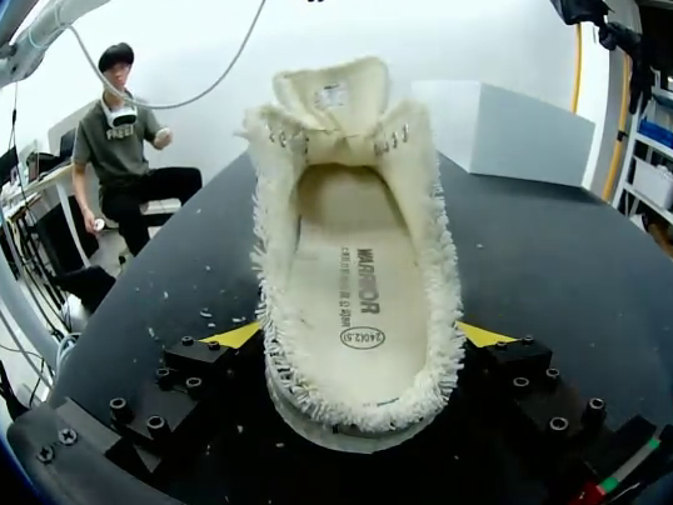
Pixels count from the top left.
<question>Estimate the distance between the camera and the insole at pixel (353, 276). No need to be exact. Write numbers in words.</question>
<answer>one hundred thirty millimetres</answer>
<question>How far from the spot at pixel (537, 409) is the insole at pixel (353, 276)? No need to be exact. Write numbers in words.</question>
<answer>one hundred millimetres</answer>
<question>Quick one: the spot at pixel (531, 206) nearer the lens than the spot at pixel (265, 189)? Write 1 for yes and 0 for no.</question>
<answer>0</answer>
<question>I want the one farther from the camera, the spot at pixel (420, 201) or the spot at pixel (185, 98).</question>
<answer>the spot at pixel (185, 98)</answer>
<question>Less than 31 millimetres from the camera: is that where the spot at pixel (537, 409) is? Write 1 for yes and 0 for no.</question>
<answer>0</answer>
<question>Is the camera closer to the spot at pixel (442, 290) than to the spot at pixel (187, 196)? Write 1 for yes and 0 for no.</question>
<answer>1</answer>
